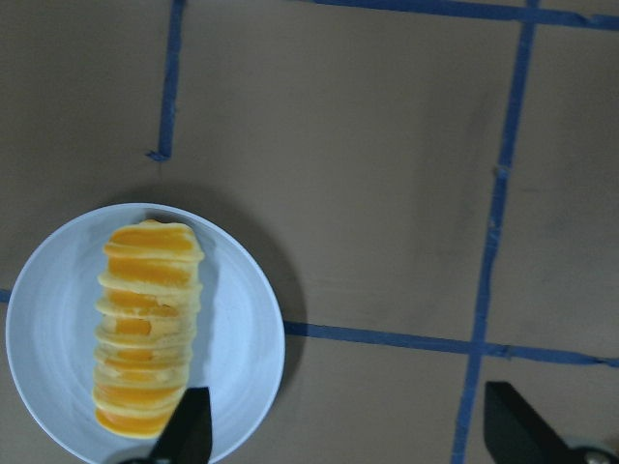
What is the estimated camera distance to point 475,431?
338mm

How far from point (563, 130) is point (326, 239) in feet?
0.60

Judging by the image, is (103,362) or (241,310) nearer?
(103,362)

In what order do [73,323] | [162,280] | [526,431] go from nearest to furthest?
[526,431] → [162,280] → [73,323]

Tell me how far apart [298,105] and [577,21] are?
0.20 m

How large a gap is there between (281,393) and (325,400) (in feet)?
0.11

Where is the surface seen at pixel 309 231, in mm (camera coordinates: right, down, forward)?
(-2, 0, 331)

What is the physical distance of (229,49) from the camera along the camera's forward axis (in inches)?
12.62

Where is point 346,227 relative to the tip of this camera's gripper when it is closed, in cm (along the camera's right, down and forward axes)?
(1.4, -6.1, 16.9)

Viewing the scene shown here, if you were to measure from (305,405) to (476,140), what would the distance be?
233mm

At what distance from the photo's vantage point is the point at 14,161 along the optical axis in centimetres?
33.6

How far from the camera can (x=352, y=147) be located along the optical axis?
323mm

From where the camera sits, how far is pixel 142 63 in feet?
1.06

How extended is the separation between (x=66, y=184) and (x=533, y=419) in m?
0.34

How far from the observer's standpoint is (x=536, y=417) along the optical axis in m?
0.12

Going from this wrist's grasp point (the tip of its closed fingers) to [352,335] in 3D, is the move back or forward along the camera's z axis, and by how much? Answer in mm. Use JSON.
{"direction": "forward", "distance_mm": 176}

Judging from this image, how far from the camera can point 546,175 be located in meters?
0.32

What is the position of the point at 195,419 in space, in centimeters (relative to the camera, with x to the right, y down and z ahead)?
(-3.3, 5.3, 12.7)

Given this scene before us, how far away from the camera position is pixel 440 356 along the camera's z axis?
33.4 cm

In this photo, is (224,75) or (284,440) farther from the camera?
(284,440)

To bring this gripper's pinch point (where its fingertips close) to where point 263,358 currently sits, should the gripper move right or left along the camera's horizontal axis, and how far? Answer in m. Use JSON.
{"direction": "left", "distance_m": 0.047}

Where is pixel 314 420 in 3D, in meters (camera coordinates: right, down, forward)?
(0.003, 0.144, 0.344)

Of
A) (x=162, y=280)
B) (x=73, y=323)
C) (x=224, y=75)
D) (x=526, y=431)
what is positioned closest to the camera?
(x=526, y=431)

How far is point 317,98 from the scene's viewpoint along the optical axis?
12.64 inches

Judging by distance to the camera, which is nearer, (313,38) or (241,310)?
(313,38)

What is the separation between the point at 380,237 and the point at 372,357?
9.0 cm

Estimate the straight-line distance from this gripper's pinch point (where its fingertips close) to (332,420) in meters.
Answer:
0.20
